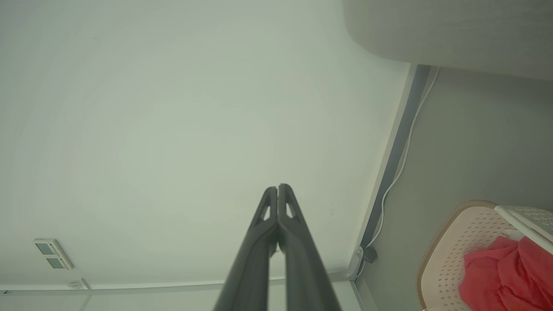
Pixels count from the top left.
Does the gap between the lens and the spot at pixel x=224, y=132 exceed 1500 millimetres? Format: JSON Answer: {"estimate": false}
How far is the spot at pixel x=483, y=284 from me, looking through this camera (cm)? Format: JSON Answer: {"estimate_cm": 37.8}
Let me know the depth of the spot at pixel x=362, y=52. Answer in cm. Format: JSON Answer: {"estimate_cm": 58.7}
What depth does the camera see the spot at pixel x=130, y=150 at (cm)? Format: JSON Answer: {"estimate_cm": 63.2}
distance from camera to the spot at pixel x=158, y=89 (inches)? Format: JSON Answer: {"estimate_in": 22.3}
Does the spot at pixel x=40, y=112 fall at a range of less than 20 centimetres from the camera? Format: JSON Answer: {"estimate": false}
